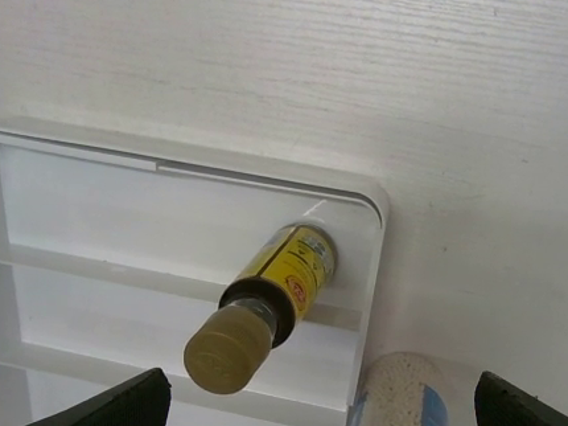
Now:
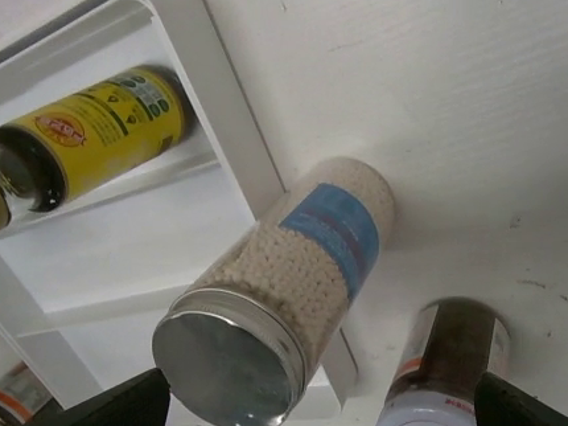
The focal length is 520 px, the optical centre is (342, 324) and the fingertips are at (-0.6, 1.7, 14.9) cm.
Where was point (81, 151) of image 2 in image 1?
[303, 312]
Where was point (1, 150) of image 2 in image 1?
[266, 301]
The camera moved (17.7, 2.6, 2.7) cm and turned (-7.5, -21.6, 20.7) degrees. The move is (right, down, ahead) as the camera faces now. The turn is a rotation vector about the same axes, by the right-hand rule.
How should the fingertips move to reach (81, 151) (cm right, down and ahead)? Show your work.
In image 1: (303, 312)
Lens distortion: small
Without the rotation = (303, 312) rotated by (7.5, 21.6, -20.7) degrees = (486, 221)
Disparity in x = 486 - 81 = 405 px
Pixels from centre = 486 - 342 = 144 px
Depth = (focal length * move right - pixels from centre * move ahead) / disparity = (520 * 17.7 - 144 * 2.7) / 405 = (9204 - 388.8) / 405 = 8815.2 / 405 = 21.8 cm
Right of the camera ≈ -11.1 cm
Down from the camera ≈ -7.3 cm
From the fingertips = (right, down, depth) - fingertips = (-11.1, -7.3, 21.8) - (-0.6, 1.7, 14.9) = (-10.5, -9.0, 6.9) cm
Would closing now pinch that exact spot? no
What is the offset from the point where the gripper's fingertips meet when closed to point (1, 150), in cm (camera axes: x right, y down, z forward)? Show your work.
In image 1: (266, 301)
Lens distortion: small
Without the rotation = (266, 301) rotated by (7.5, 21.6, -20.7) degrees = (445, 225)
Disparity in x = 445 - 1 = 444 px
Pixels from centre = 445 - 342 = 103 px
Depth = (focal length * move right - pixels from centre * move ahead) / disparity = (520 * 17.7 - 103 * 2.7) / 444 = (9204 - 278.1) / 444 = 8925.9 / 444 = 20.1 cm
Right of the camera ≈ -13.4 cm
Down from the camera ≈ -6.8 cm
From the fingertips = (right, down, depth) - fingertips = (-13.4, -6.8, 20.1) - (-0.6, 1.7, 14.9) = (-12.8, -8.5, 5.2) cm
Would closing now pinch that exact spot? no
